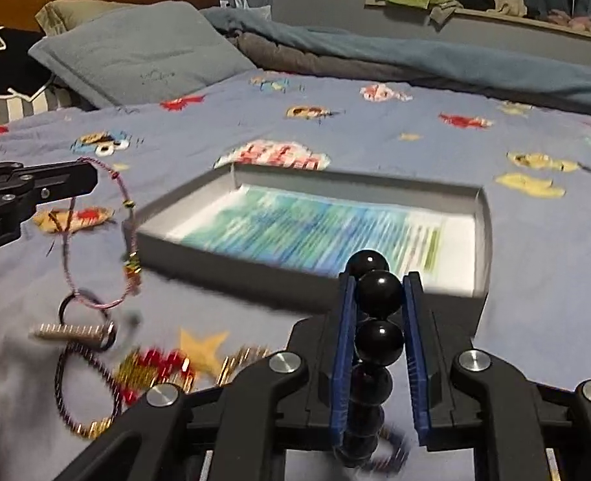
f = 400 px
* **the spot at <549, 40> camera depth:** 1723 mm
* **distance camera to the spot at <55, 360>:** 237 mm
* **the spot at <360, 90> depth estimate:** 1005 mm
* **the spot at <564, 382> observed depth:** 183 mm
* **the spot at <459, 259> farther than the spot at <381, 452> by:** 140 mm
